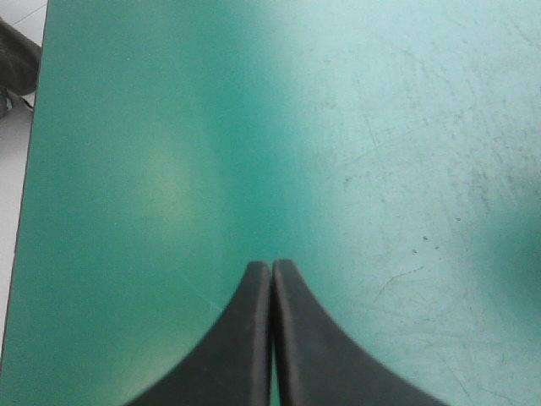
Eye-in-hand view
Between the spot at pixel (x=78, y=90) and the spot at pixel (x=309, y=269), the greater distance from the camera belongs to the spot at pixel (x=78, y=90).
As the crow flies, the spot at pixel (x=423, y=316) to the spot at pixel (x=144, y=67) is 37 centimetres.
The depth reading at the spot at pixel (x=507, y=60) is 38 centimetres.
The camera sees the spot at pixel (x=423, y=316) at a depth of 31 centimetres.
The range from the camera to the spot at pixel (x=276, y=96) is 42 centimetres.
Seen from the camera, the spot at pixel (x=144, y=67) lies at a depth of 47 centimetres.
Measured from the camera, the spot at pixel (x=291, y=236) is 36 centimetres away.
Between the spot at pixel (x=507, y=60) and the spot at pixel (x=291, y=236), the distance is 25 centimetres.
